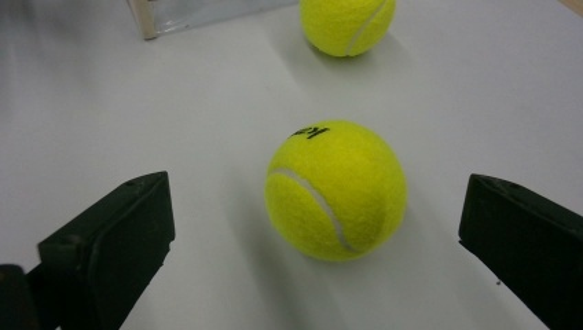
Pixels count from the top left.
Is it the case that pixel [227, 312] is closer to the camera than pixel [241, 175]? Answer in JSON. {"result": true}
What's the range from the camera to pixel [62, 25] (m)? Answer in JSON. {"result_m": 0.237}
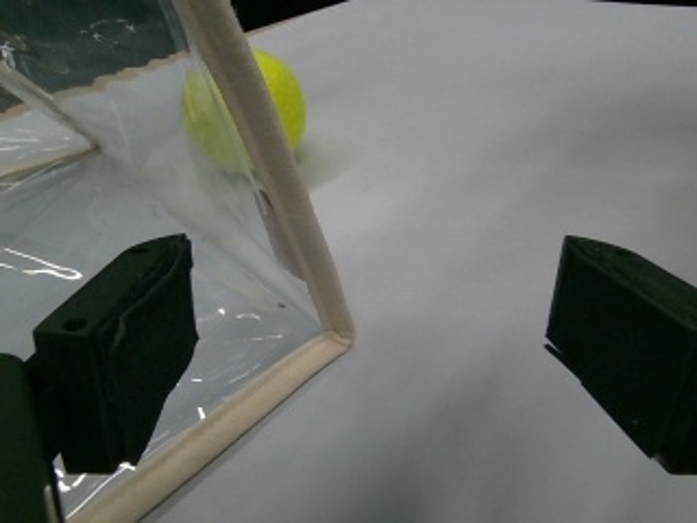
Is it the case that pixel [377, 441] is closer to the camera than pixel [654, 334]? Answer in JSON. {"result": false}
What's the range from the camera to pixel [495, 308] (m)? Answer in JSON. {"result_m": 0.186}
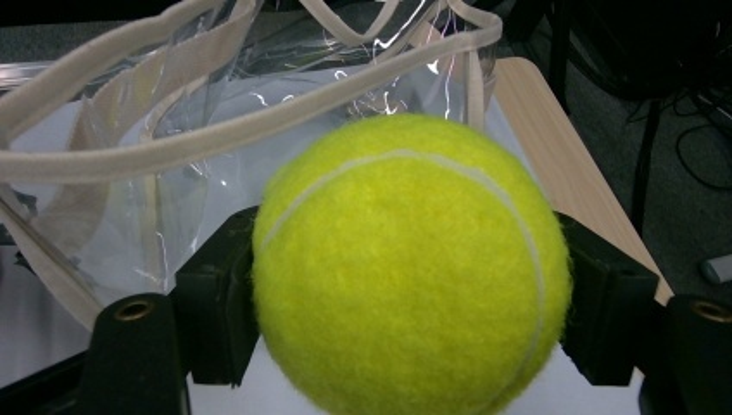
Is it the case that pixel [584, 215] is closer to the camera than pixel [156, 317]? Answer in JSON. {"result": false}
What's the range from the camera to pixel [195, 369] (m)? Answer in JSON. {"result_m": 0.071}
